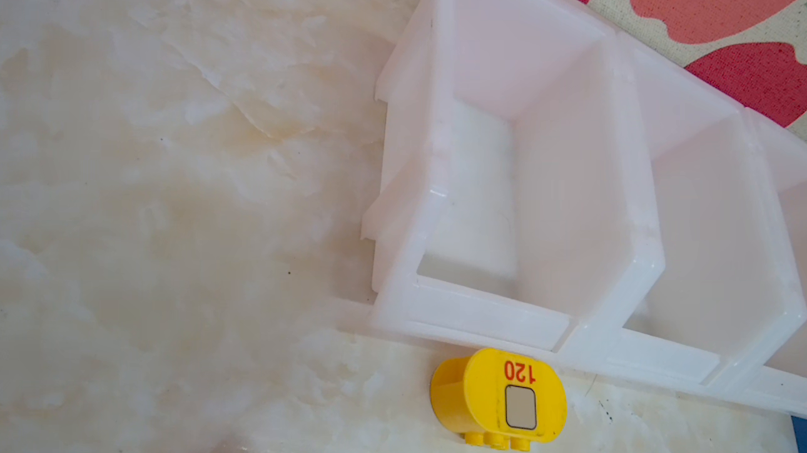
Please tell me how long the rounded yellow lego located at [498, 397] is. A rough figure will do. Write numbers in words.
seven centimetres
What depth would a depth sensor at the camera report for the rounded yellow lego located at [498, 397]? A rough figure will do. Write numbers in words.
twenty centimetres
